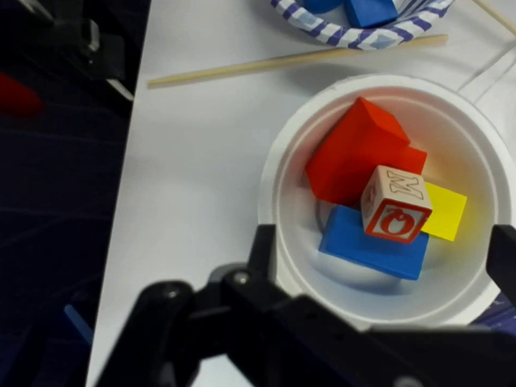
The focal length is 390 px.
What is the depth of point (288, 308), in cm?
9.4
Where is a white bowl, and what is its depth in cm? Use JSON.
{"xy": [270, 188], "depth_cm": 21.4}
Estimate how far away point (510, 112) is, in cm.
29.9
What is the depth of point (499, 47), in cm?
30.3
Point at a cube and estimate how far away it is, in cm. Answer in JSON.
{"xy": [396, 203], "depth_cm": 21.4}
